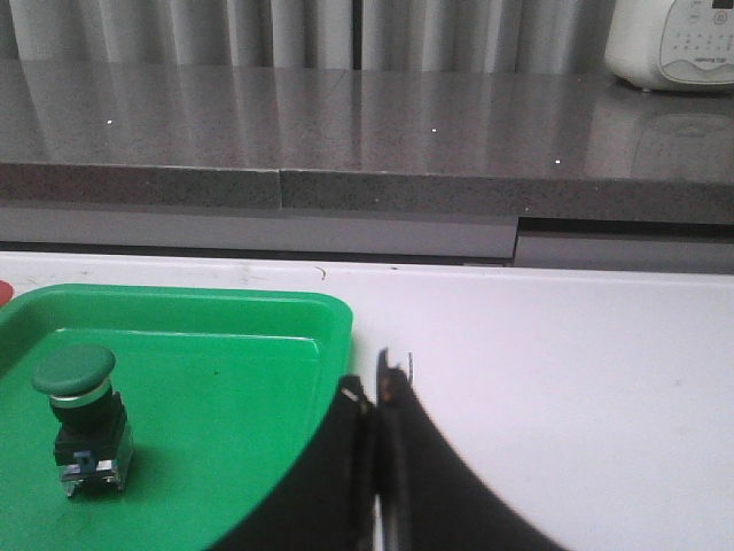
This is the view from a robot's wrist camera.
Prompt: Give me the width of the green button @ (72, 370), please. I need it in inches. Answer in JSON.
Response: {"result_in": 1.5}

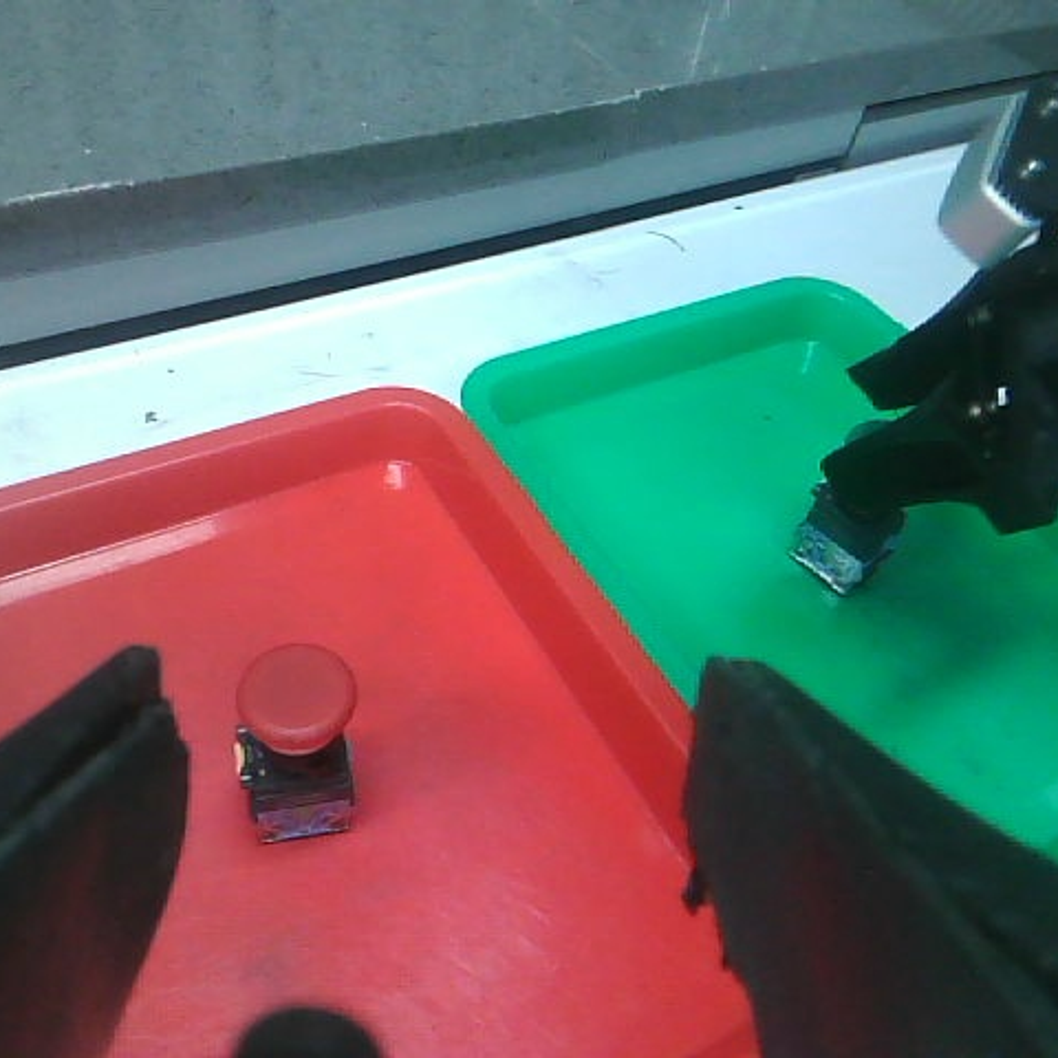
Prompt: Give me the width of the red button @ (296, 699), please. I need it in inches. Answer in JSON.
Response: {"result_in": 1.5}

